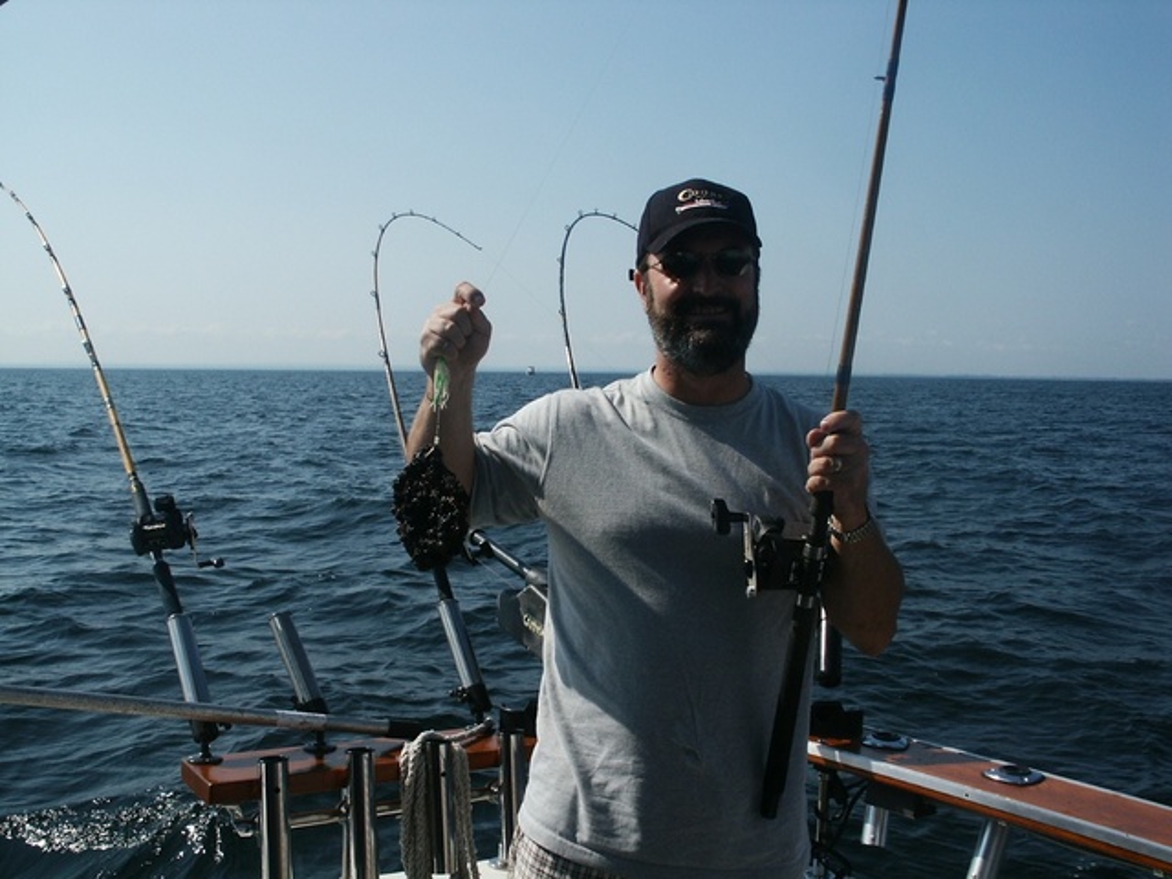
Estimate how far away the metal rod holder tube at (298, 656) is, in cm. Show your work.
Opposite edges: (277, 612), (313, 712)
Physical size ≈ 31.1 cm
Size in pixels = √((313 − 277)² + (712 − 612)²) = 106 px
Focal length ≈ 1180 px
Depth = focal length × physical size ÷ size in pixels = 1180 × 31.1 ÷ 106 = 346.2 cm
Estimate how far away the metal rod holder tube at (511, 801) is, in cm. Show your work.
Opposite edges: (509, 732), (509, 870)
Physical size ≈ 38.8 cm
Size in pixels = 870 − 732 = 138 px
Depth = focal length × physical size ÷ size in pixels = 1180 × 38.8 ÷ 138 = 331.8 cm
